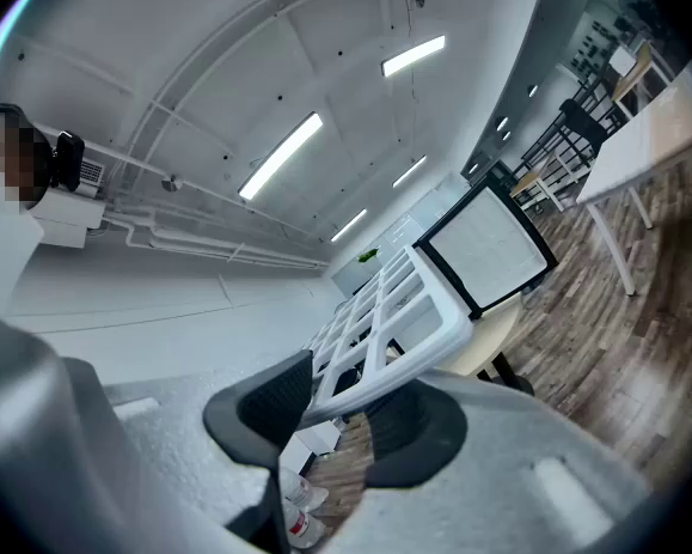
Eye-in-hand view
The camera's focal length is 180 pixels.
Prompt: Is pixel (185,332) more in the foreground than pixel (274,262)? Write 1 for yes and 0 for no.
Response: 1

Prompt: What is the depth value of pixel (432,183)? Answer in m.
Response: About 4.83 metres.

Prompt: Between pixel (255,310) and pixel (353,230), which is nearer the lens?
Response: The closer one is pixel (255,310).

